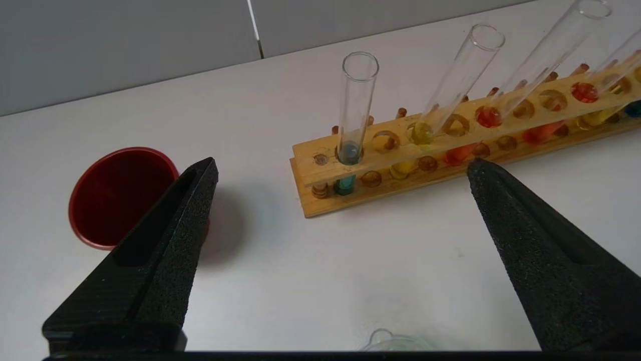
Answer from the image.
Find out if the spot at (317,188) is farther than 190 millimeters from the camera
Yep.

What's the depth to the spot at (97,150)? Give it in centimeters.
36.7

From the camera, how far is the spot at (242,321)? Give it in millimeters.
286

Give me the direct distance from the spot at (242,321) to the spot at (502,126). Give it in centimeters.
27.8

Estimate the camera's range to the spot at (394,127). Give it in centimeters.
26.5

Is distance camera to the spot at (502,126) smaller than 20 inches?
Yep.

